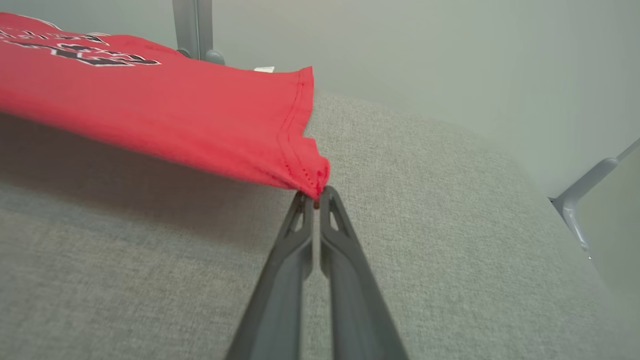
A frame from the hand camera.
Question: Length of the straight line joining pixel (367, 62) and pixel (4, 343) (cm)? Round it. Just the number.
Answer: 60

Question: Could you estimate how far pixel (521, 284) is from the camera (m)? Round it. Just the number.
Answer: 0.19

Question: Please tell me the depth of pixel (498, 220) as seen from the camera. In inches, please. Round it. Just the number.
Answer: 9

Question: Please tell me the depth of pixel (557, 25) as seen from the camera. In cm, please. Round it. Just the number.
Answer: 49

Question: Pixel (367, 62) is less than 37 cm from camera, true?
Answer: no

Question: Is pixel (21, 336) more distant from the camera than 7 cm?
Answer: yes

